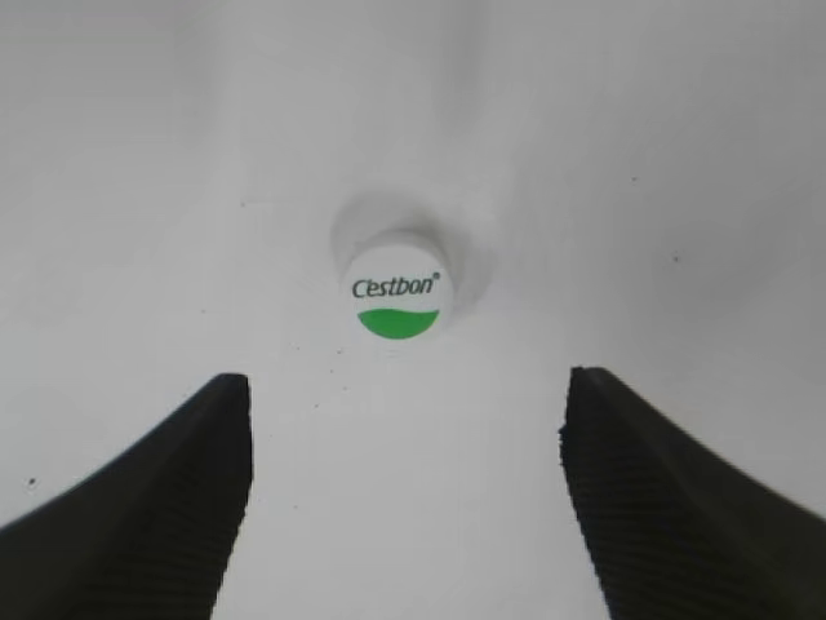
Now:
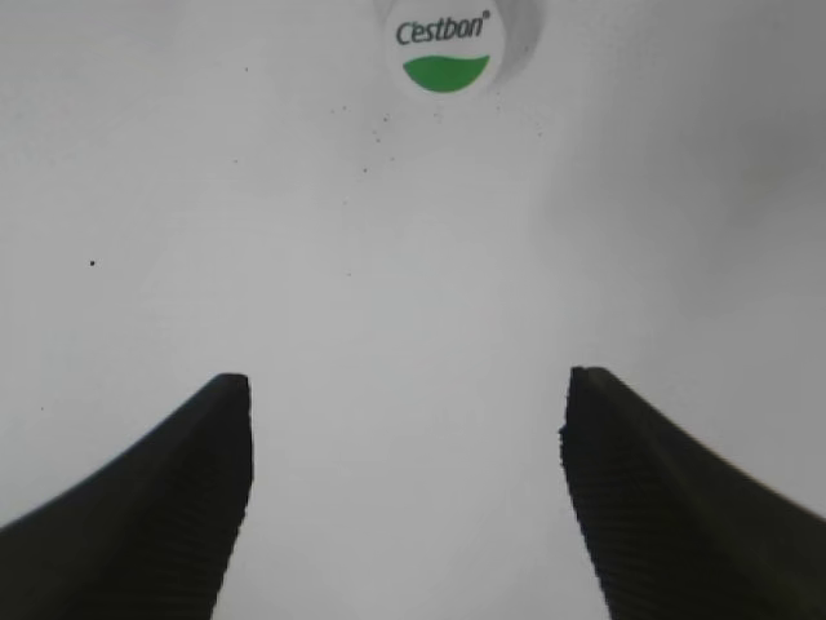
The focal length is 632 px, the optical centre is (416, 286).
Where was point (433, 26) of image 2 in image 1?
[386, 284]
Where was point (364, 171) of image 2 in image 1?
[317, 399]
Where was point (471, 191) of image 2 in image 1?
[423, 421]
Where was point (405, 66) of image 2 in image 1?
[360, 316]
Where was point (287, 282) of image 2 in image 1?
hidden
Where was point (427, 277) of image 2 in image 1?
[378, 503]
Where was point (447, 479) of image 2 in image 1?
out of view
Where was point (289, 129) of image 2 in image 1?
[244, 359]
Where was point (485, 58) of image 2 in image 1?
[436, 311]
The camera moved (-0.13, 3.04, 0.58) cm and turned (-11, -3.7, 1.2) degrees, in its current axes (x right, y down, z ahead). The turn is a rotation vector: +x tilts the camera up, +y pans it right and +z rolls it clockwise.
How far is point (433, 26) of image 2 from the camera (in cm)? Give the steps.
Same point in image 1: (386, 284)
Lens distortion: small
Corrected for the turn = (386, 284) rotated by (11, 3.7, -1.2) degrees = (425, 161)
Parallax in y = 161 - 26 = 135 px
Pixels from centre = 161 - 286 = -125 px
Depth = (focal length * move down - pixels from centre * move ahead) / parallax = (632 * 3.04 - (-125) * 0.58) / 135 = (1921.28 - (-72.5)) / 135 = 1993.78 / 135 = 14.8 cm
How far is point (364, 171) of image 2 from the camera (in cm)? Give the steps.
Same point in image 1: (317, 399)
Lens distortion: small
Corrected for the turn = (317, 399) rotated by (11, 3.7, -1.2) degrees = (361, 278)
Parallax in y = 278 - 171 = 107 px
Pixels from centre = 278 - 286 = -8 px
Depth = (focal length * move down - pixels from centre * move ahead) / parallax = (632 * 3.04 - (-8) * 0.58) / 107 = (1921.28 - (-4.64)) / 107 = 1925.92 / 107 = 18.0 cm
